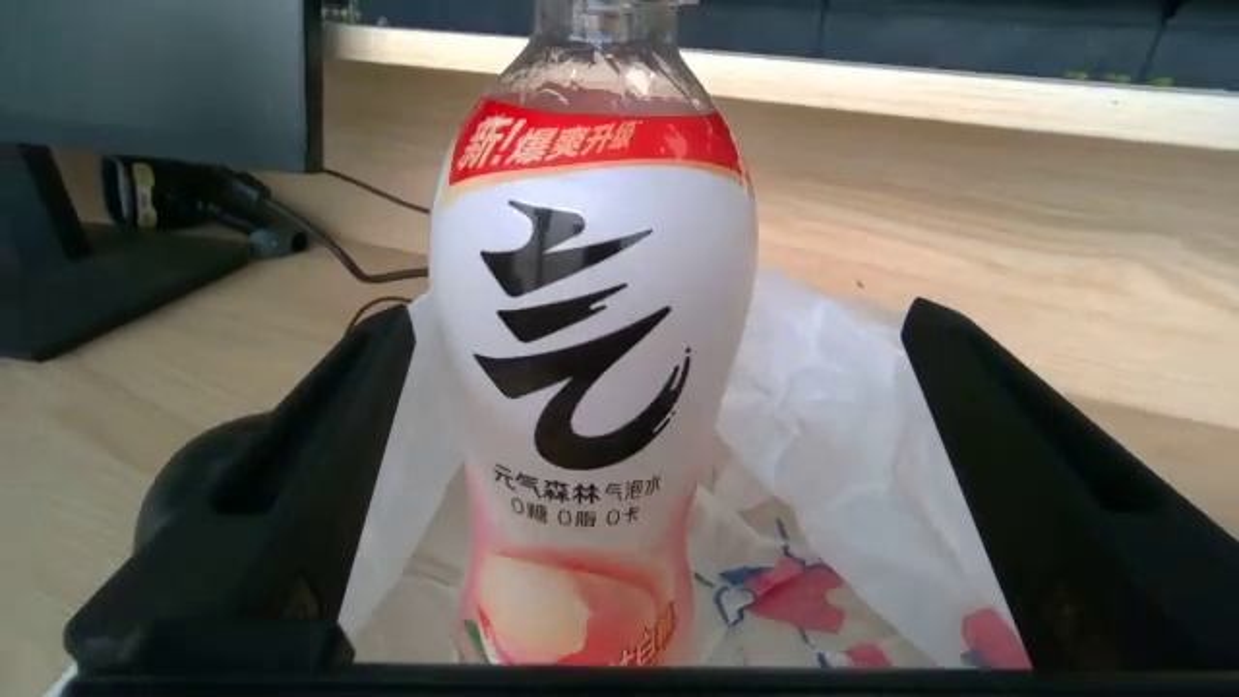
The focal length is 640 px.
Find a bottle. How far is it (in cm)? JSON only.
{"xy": [595, 215], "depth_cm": 10.0}
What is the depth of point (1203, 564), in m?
0.07
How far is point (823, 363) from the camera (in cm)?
27.8
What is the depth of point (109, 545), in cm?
24.9
